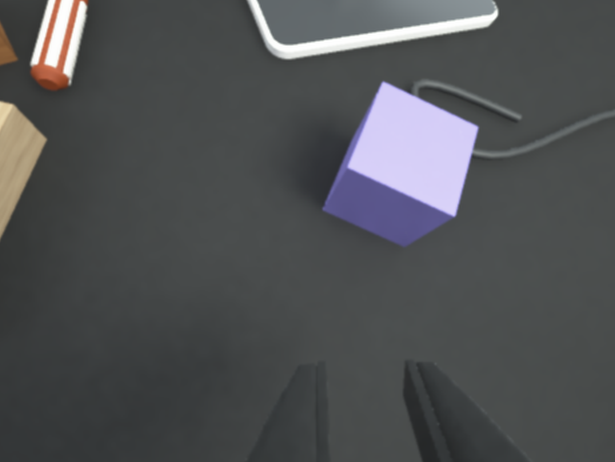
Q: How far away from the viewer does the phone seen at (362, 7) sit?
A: 20.2 cm from the camera.
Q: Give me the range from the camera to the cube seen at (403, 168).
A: The depth is 13.1 cm.
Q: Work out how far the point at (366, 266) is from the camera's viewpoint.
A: It's about 16.3 cm away.
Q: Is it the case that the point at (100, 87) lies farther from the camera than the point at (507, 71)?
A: no
